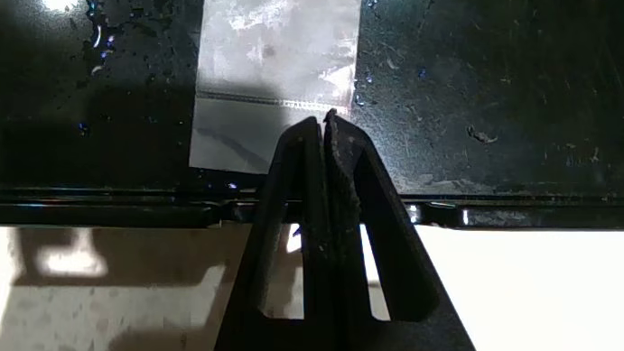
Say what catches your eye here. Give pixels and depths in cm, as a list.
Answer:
- drawer (553, 60): 18.0 cm

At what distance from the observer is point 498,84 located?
17.8 centimetres

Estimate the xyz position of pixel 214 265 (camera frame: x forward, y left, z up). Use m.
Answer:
(0.163, 0.027, -0.025)

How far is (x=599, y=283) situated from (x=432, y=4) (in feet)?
0.33

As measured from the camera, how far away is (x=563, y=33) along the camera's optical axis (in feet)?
0.59

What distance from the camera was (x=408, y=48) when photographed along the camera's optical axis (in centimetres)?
17.5

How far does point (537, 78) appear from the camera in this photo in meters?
0.18

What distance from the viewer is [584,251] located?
18.9cm

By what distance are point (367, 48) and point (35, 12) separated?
3.75 inches

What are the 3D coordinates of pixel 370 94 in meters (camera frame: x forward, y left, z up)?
(0.173, -0.017, 0.024)

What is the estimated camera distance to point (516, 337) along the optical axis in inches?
7.28

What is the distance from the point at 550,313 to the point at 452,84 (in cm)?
7.7

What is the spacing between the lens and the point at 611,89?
18.2cm

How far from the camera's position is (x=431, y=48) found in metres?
0.18
